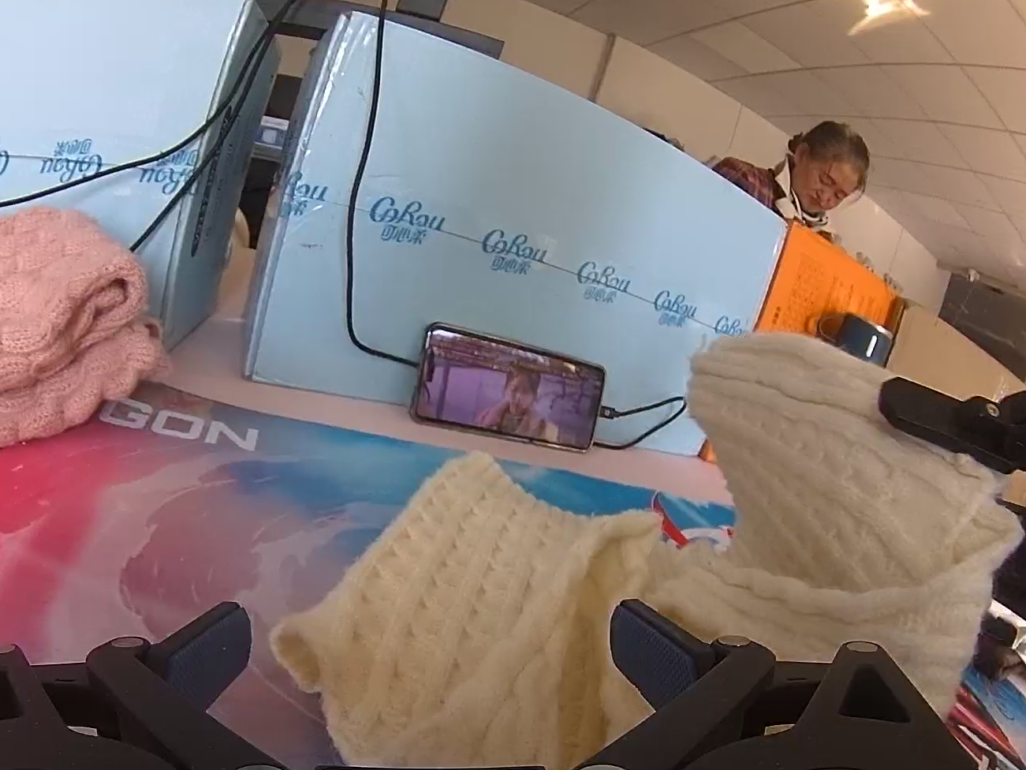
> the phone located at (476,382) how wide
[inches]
3.0 in
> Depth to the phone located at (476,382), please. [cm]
45.9 cm
